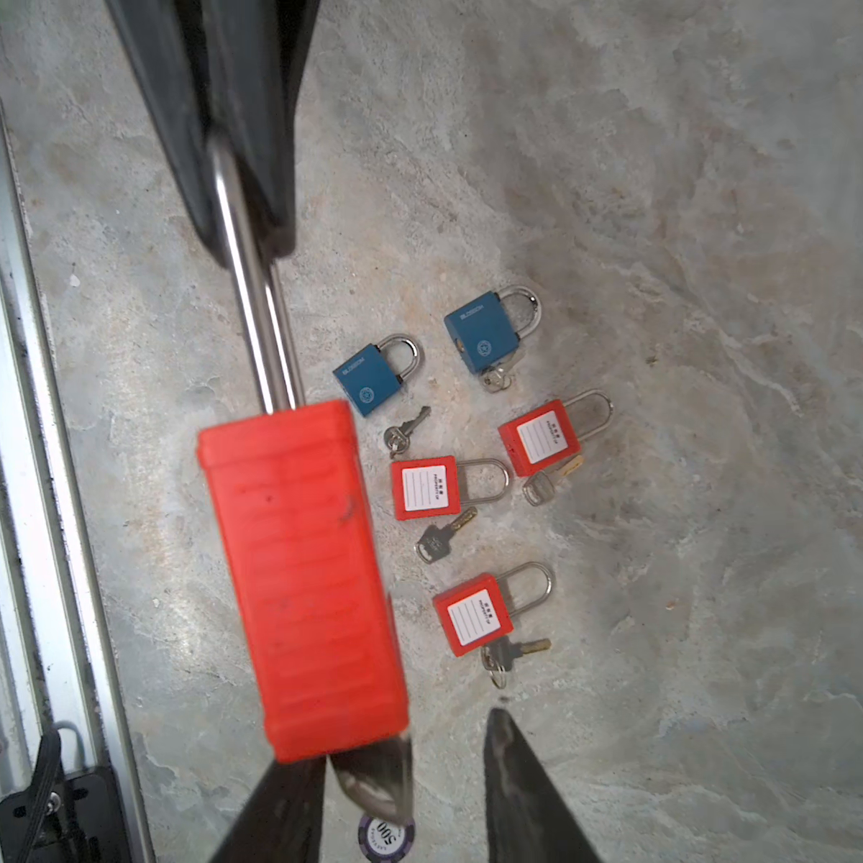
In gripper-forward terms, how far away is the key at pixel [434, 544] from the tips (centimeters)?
That'd be 23.3 cm.
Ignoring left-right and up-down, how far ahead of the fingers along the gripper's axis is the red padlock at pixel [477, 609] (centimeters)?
Still 19.9 cm.
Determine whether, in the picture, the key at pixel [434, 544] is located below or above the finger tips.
In the picture, the key at pixel [434, 544] is above the finger tips.
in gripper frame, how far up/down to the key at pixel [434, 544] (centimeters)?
It's 12.3 cm down in the gripper's frame.
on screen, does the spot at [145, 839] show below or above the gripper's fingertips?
In the 2D image, the spot at [145, 839] is below the gripper's fingertips.
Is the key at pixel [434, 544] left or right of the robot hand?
I'm going with right.
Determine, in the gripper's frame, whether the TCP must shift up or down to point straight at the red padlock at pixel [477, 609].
Move the gripper down.
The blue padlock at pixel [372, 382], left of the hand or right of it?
From what I can see, left.
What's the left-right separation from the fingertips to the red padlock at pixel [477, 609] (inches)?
Around 2.5 in right.
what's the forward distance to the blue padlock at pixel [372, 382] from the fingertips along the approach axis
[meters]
About 0.272 m along the axis.
